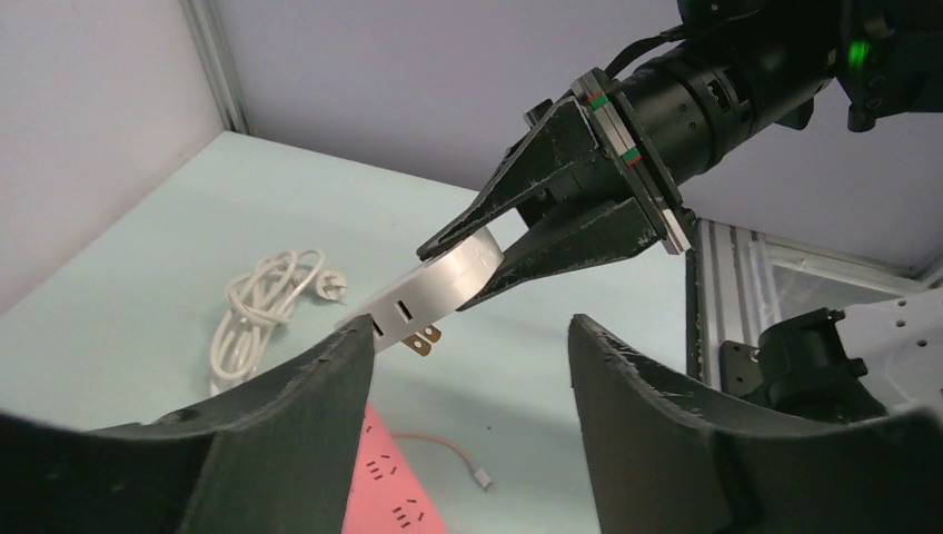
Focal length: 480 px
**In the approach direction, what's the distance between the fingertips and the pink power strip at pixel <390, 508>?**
12 millimeters or so.

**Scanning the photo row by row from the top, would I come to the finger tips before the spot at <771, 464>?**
Yes.

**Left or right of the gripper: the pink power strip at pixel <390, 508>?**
Left, judging by the image.

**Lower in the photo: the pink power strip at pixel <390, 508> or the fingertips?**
The pink power strip at pixel <390, 508> is lower in the photo.

